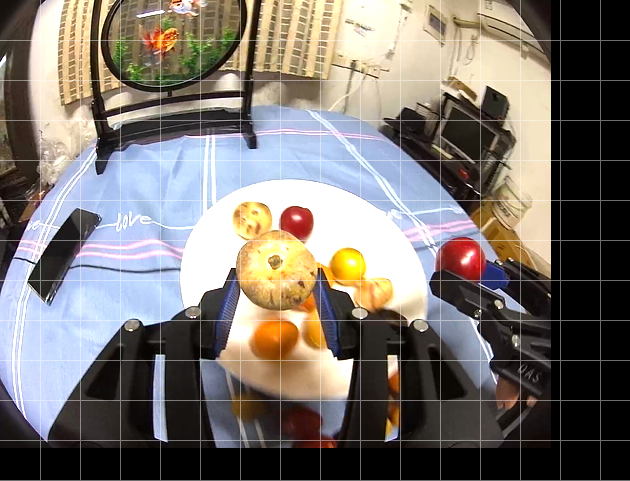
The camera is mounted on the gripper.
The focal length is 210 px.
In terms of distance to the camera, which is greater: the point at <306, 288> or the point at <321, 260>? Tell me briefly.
The point at <321, 260> lies farther out.

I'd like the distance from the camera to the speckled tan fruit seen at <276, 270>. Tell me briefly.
Approximately 10.1 cm.

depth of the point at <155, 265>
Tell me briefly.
The depth is 19.5 cm.

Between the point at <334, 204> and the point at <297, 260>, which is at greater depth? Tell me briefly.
The point at <334, 204> lies farther out.

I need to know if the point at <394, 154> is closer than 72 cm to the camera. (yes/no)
yes

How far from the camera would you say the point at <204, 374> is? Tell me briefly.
13.3 cm.

